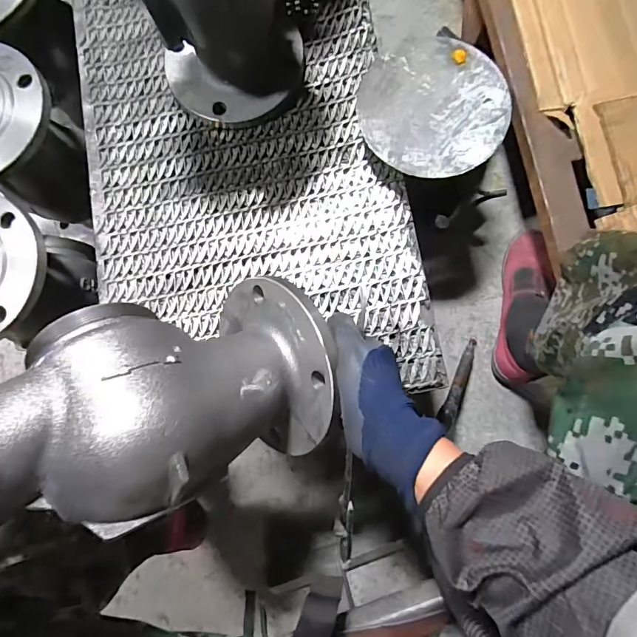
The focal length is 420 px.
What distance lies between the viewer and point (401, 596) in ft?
1.38

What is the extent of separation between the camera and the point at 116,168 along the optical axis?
1.751ft

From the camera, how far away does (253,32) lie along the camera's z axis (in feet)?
1.43

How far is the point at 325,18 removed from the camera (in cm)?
53.4

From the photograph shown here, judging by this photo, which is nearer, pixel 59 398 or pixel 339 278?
pixel 59 398

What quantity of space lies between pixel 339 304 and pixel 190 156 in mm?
270

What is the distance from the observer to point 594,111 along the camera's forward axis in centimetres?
54.1

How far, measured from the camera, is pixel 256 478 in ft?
2.19

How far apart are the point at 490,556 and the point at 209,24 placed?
19.42 inches

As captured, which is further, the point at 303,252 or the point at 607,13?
the point at 607,13

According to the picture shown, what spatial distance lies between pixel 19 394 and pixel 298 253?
0.32 m

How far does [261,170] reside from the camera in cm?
52.1

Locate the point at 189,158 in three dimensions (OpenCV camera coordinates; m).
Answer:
(-0.164, -0.204, 0.532)

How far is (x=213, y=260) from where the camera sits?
51.0 cm

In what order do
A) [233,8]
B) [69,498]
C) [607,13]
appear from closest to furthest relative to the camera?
[69,498], [233,8], [607,13]

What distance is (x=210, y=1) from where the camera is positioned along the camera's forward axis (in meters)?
0.38

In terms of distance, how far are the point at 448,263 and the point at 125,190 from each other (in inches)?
19.19

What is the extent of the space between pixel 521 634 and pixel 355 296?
330mm

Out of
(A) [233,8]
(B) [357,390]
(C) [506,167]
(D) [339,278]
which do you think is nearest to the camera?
(B) [357,390]

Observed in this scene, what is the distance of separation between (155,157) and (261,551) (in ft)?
1.94

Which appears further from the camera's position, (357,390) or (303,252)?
(303,252)

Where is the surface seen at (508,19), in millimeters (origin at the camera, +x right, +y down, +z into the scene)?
(262, -413, 577)

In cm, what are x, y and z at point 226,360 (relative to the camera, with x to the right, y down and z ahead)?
(-7.3, 3.3, 33.1)
